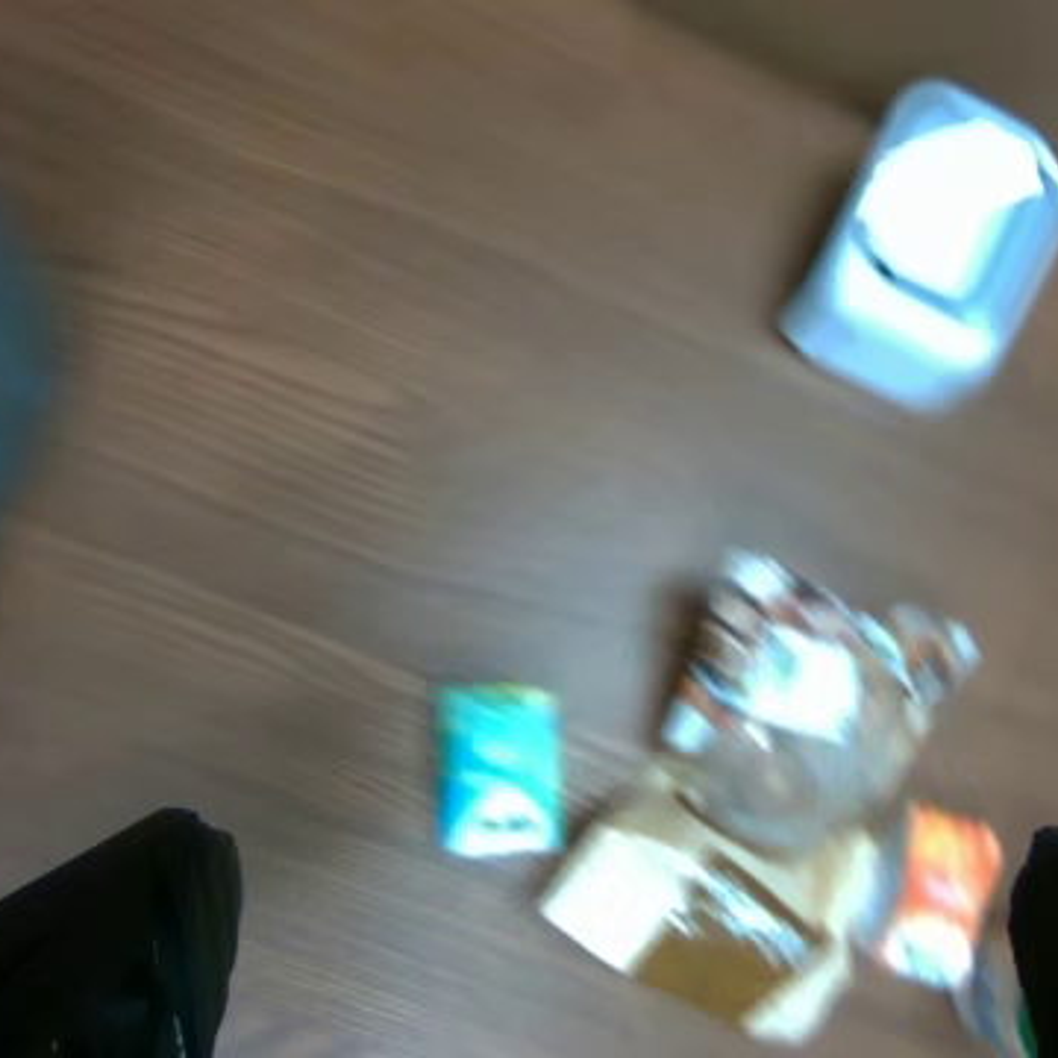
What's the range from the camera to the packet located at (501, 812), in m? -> about 0.422 metres
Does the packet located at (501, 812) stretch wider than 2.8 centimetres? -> yes
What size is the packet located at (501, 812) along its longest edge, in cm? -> about 7.4 centimetres
